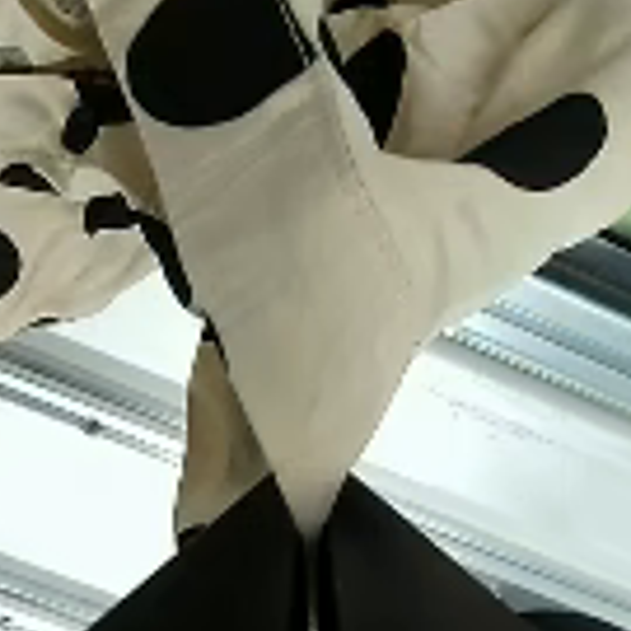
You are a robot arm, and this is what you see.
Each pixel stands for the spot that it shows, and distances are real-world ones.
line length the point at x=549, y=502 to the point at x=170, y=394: 16.6 cm
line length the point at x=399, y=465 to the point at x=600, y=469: 8.3 cm
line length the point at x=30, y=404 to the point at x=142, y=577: 10.5 cm
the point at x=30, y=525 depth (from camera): 48.3 cm
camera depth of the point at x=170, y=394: 43.8 cm
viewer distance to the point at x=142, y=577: 49.1 cm
